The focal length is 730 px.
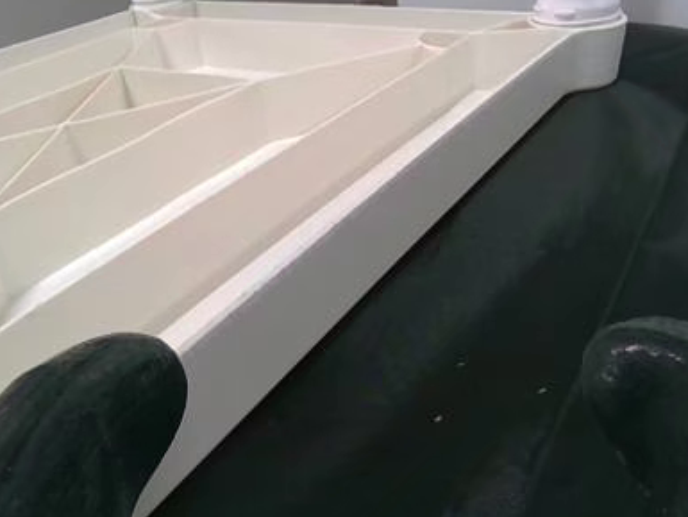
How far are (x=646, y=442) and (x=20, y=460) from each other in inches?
2.72

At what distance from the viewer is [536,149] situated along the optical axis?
333mm

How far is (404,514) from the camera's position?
15.4 cm

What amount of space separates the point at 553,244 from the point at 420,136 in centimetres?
6.2

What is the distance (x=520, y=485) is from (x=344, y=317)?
0.077 meters

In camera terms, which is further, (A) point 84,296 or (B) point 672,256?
(B) point 672,256

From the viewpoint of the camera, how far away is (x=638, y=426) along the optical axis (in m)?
0.088

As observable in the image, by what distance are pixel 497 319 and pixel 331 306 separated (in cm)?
5.2

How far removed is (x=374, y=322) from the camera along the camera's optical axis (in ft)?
0.711

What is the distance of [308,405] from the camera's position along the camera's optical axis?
0.186 m

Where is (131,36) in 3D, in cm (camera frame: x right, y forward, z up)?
(-14.4, 49.3, 15.0)

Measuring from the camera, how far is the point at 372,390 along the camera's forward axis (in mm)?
190

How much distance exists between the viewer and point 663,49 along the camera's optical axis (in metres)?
0.436

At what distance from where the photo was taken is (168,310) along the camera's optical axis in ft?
0.572

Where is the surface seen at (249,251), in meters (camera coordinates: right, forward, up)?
(-0.026, 0.199, 0.002)

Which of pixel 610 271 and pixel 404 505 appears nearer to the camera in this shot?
pixel 404 505

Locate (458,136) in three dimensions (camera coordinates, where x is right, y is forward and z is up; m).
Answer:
(0.039, 0.251, 0.042)

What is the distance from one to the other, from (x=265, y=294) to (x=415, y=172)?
77 mm

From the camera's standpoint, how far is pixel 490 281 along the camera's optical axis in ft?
0.775

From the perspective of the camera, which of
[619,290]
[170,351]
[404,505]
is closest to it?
[170,351]

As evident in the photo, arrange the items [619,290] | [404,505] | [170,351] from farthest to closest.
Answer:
[619,290] → [404,505] → [170,351]

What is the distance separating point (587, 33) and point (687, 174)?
0.110m
